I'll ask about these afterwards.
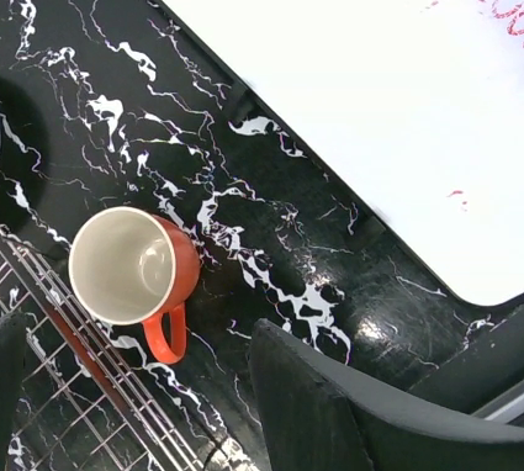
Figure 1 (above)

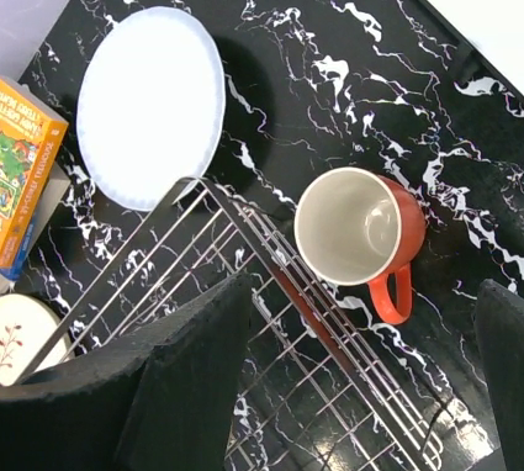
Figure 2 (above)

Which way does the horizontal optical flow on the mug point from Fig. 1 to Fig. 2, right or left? right
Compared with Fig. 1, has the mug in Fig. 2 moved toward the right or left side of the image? right
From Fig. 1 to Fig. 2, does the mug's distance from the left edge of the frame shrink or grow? grow
